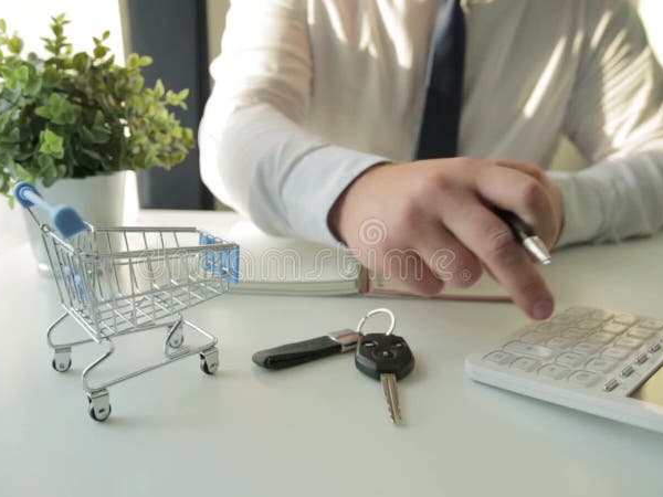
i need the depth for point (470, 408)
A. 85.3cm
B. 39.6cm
B
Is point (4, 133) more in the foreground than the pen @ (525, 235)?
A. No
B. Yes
A
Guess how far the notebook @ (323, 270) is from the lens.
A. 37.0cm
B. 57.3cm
B
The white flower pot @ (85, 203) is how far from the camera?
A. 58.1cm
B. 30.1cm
A
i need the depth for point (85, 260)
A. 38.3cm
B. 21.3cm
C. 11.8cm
A
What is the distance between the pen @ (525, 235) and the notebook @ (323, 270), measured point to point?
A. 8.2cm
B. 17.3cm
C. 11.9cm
B
